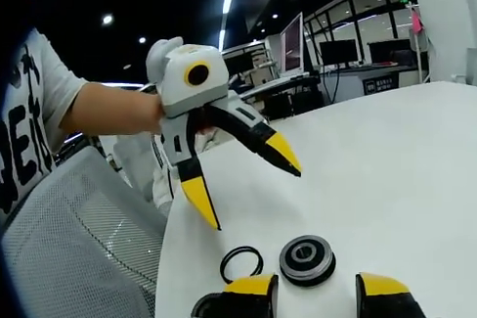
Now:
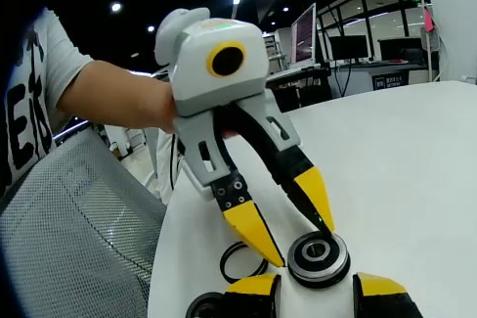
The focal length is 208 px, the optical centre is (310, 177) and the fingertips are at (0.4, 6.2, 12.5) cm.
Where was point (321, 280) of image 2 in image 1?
[309, 279]
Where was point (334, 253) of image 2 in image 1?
[320, 254]
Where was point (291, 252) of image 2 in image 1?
[282, 255]
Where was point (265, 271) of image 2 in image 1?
[261, 272]
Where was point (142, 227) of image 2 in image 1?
[142, 236]
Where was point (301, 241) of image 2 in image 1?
[291, 244]
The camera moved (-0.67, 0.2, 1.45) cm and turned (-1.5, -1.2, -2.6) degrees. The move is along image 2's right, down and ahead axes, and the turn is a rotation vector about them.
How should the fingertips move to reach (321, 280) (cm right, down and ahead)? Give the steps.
Match in image 1: (309, 279)
Lens distortion: too large to triangulate
Depth by eye ~ 12.1 cm
Right of the camera ~ 0.7 cm
Down from the camera ~ 6.6 cm
From the fingertips = (right, down, depth) - fingertips = (0.7, 6.6, 12.1) - (0.4, 6.2, 12.5) = (0.3, 0.4, -0.4) cm
Would the fingertips close on that exact spot? yes
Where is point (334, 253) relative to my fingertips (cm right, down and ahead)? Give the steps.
Match in image 1: (320, 254)
Lens distortion: too large to triangulate
Depth by eye ~ 13.1 cm
Right of the camera ~ 1.6 cm
Down from the camera ~ 5.1 cm
From the fingertips = (right, down, depth) - fingertips = (1.6, 5.1, 13.1) - (0.4, 6.2, 12.5) = (1.2, -1.1, 0.6) cm
Would the fingertips close on that exact spot? maybe
